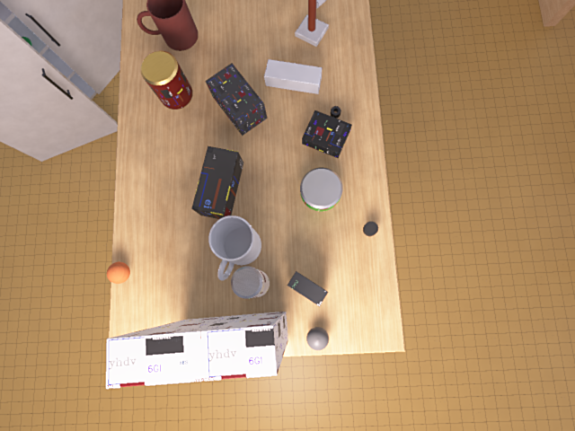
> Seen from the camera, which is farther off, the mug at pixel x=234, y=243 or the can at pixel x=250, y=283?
Of the mug at pixel x=234, y=243 and the can at pixel x=250, y=283, the one farther from the camera is the mug.
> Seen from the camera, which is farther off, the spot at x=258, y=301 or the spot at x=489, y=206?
Of the spot at x=258, y=301 and the spot at x=489, y=206, the one farther from the camera is the spot at x=489, y=206.
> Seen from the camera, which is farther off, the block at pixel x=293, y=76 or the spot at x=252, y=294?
Of the block at pixel x=293, y=76 and the spot at x=252, y=294, the one farther from the camera is the block at pixel x=293, y=76.
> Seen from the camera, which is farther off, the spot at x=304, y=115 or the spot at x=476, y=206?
Of the spot at x=304, y=115 and the spot at x=476, y=206, the one farther from the camera is the spot at x=476, y=206.
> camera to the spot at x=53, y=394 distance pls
Along the camera's viewing axis, the spot at x=53, y=394 is 158.6 centimeters out.
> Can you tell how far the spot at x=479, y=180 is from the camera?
From where the picture was taken, the spot at x=479, y=180 is about 167.6 centimeters away.
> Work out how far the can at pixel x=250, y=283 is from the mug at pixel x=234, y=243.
The mug at pixel x=234, y=243 lies at a distance from the can at pixel x=250, y=283 of about 16.2 centimeters.
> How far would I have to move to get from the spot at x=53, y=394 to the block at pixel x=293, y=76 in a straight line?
The distance of the spot at x=53, y=394 from the block at pixel x=293, y=76 is about 163.5 centimeters.
